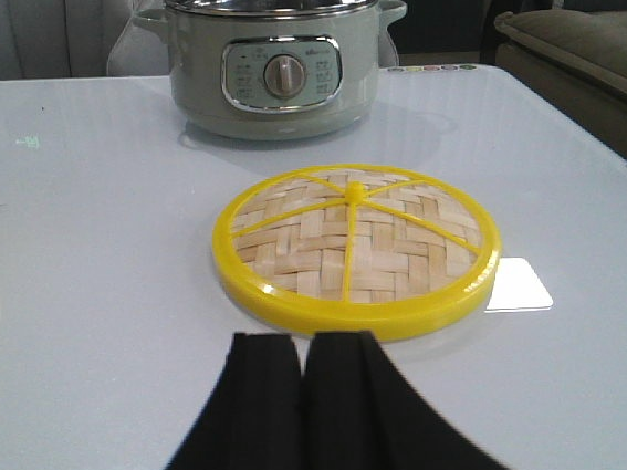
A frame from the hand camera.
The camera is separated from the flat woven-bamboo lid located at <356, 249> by 0.38 m.
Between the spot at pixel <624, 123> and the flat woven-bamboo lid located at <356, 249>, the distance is 1.04 m.
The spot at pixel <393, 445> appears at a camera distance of 0.08 m.
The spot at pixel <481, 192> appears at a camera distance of 0.52 m.
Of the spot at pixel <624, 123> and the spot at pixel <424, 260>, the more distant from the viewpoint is the spot at pixel <624, 123>.
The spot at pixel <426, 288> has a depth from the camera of 0.36 m.
